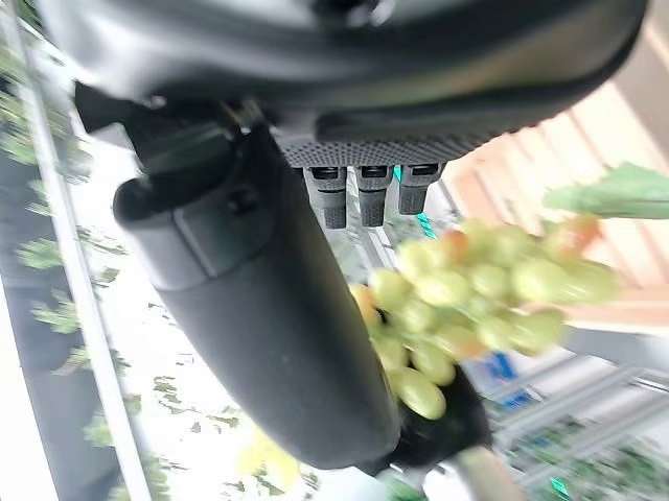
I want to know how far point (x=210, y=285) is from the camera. 2.2 inches.
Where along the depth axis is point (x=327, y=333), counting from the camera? 2.7 inches.
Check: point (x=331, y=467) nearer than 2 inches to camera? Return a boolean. False
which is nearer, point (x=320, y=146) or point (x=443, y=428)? Point (x=320, y=146).
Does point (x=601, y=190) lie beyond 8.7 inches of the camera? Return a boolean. True
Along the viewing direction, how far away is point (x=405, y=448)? 8.5 inches.
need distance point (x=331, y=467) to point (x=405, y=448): 6.2 inches.
